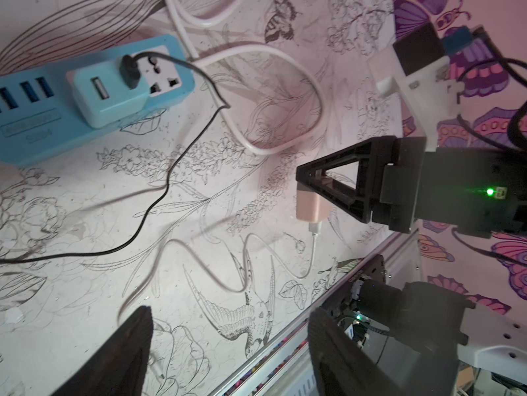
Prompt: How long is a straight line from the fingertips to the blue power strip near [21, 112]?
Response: approximately 18.0 centimeters

